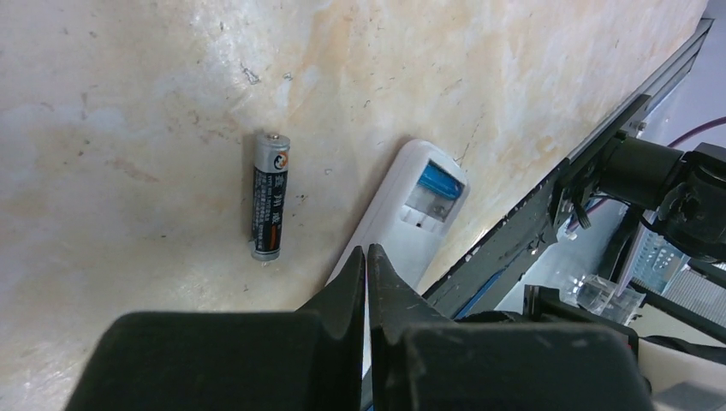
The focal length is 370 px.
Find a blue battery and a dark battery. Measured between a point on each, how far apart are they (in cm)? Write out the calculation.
Blue battery: pixel (438, 182), depth ≈ 17.4 cm
Dark battery: pixel (269, 195), depth ≈ 11.4 cm
Difference in the image plane ≈ 6.4 cm
Depth difference = 17.4 - 11.4 = 6.0 cm
Distance = √(difference in the image plane² + depth difference²) = √(6.4² + 6.0²) = 8.8 cm
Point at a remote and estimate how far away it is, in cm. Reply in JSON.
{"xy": [399, 224], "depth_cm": 16.3}
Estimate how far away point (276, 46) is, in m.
0.103
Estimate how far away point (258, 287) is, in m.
0.141
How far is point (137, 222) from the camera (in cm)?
9.8
